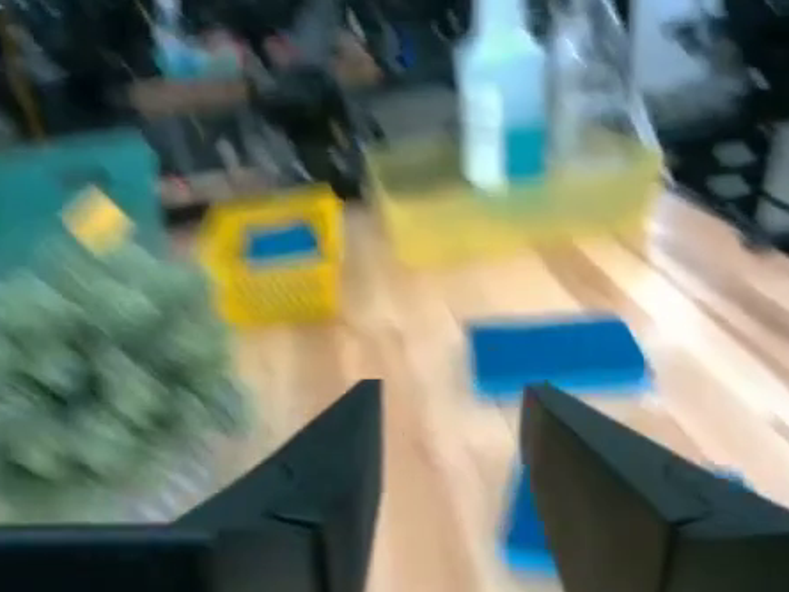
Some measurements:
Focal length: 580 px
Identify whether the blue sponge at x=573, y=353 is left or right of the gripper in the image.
right

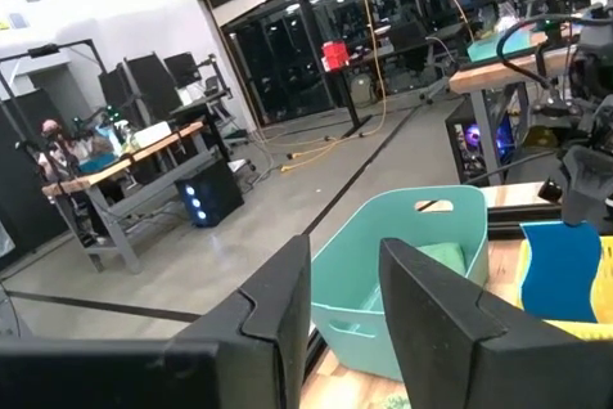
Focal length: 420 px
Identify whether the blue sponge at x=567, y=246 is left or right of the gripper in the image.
right

